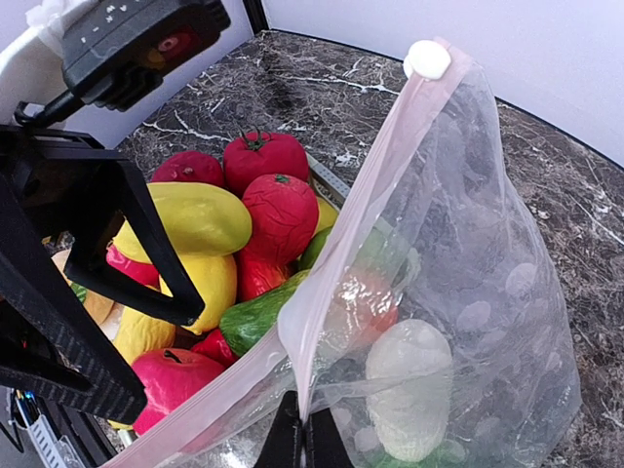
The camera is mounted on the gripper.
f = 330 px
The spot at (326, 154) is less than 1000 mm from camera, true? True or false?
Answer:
true
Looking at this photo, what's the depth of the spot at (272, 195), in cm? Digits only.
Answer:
23.5
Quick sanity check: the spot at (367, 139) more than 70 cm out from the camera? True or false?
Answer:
false
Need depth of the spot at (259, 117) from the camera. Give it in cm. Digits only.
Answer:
49.8
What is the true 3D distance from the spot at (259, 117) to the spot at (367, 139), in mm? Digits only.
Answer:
176
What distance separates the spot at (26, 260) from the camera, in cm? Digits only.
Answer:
6.1
